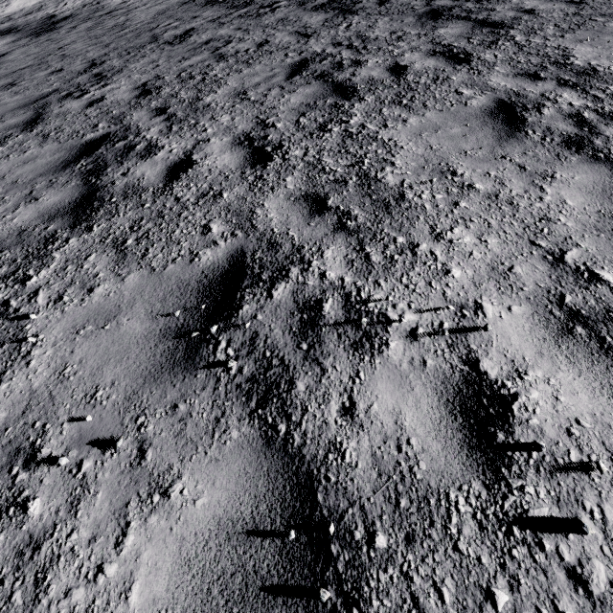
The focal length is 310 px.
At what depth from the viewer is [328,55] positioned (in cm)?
620

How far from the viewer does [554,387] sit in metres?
1.81

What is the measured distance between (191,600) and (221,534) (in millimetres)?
257

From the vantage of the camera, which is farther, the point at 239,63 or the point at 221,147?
the point at 239,63

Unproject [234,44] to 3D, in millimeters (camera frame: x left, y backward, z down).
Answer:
(1814, -7688, -6570)

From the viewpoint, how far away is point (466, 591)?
132 centimetres

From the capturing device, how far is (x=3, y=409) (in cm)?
204

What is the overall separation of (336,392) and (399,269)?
114 centimetres

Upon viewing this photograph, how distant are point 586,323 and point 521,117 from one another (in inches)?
120

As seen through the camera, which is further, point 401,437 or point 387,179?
point 387,179

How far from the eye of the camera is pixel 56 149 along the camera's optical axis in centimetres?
477

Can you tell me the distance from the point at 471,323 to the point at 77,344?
2877mm

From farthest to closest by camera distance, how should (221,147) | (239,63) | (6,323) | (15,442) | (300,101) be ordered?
(239,63) → (300,101) → (221,147) → (6,323) → (15,442)

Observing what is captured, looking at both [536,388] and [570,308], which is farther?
[570,308]

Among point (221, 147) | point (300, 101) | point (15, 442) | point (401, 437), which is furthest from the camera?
point (300, 101)

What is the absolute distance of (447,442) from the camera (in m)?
1.67

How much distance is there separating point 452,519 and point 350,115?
4671mm

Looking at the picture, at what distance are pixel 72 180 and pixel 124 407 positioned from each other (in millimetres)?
3649

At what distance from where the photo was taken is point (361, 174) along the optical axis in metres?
3.33

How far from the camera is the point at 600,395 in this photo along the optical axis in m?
1.76

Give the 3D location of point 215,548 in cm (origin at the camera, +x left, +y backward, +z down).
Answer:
(44, -149, 117)

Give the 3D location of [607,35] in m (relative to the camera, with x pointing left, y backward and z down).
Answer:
(-5.03, -5.12, -4.52)

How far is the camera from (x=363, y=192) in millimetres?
3119
